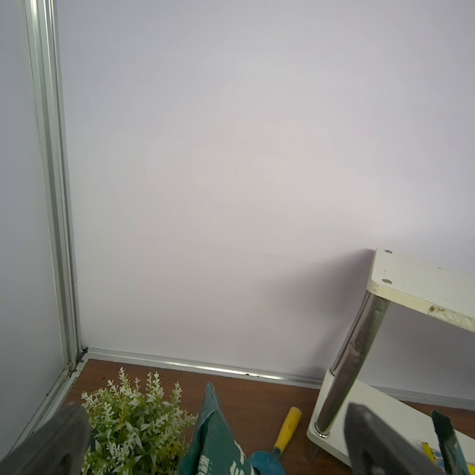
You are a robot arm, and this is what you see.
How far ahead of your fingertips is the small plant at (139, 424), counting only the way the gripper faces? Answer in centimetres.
Approximately 12.8 cm.

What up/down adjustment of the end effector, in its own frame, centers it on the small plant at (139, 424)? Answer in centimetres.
Down 21.7 cm.

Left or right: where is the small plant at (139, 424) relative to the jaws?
Left.

